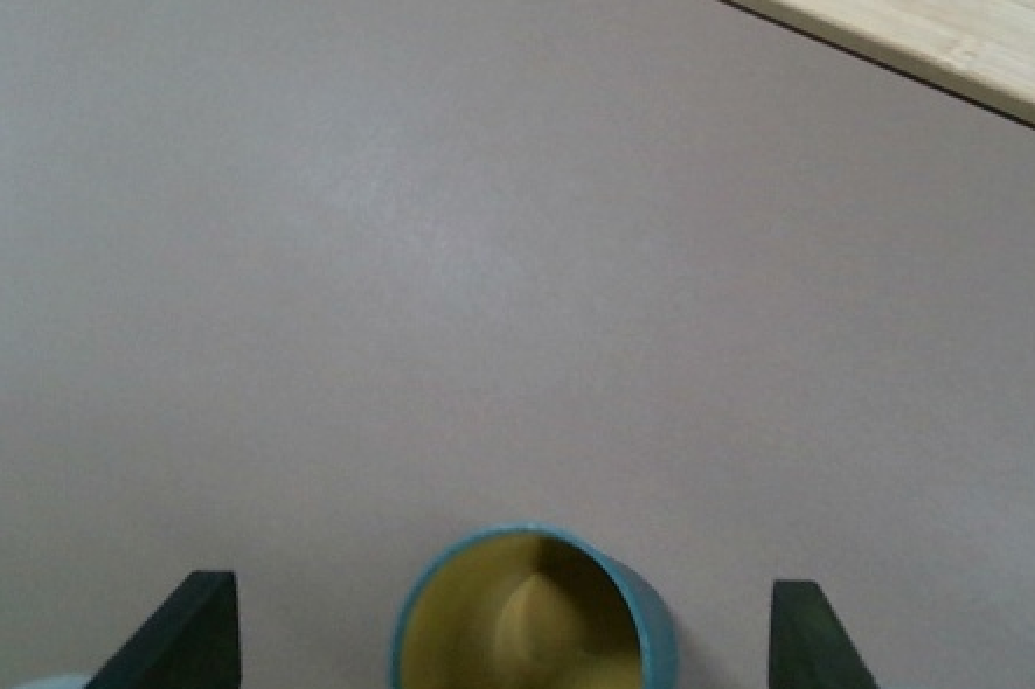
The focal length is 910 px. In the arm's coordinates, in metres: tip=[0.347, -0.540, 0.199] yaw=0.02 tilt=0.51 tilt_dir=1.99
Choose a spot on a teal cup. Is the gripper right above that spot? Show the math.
Teal cup: pixel (533, 659)
Spot straight below the gripper: (656, 633)
Gap right in the image ≈ -0.049 m
Gap up in the image ≈ -0.009 m
Image right, in the arm's axes = (cos(yaw), sin(yaw)) = (cos(0.02), sin(0.02)) = (1.000, 0.020)
Image up, in the arm's axes = (-sin(yaw), cos(yaw)) = (-0.020, 1.000)
Move = gap right * image right + gap up * image up = -0.049 * (1.000, 0.020) + (-0.009) * (-0.020, 1.000) = (-0.049, -0.010) m
New position = tip + move = (0.347, -0.540) + (-0.049, -0.010) = (0.298, -0.550) m
Distance to move = sqrt((-0.049)^2 + (-0.010)^2) = 0.050 m
Lined up (within 0.02 m)? 0.050 >= 0.02, so no
